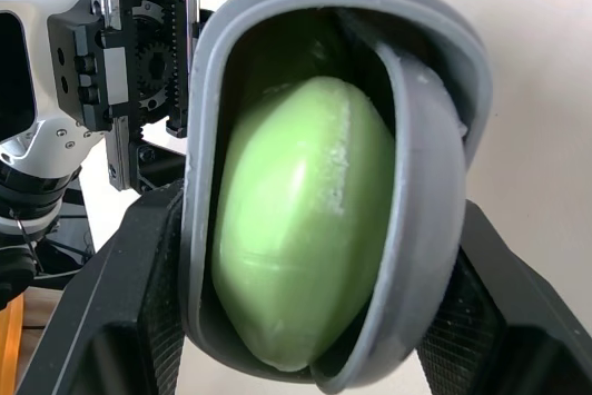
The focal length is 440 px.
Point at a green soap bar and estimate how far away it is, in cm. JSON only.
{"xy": [306, 191], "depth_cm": 5.6}
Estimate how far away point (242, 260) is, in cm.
6.1
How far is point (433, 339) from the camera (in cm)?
7.2
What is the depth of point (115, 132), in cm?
16.1
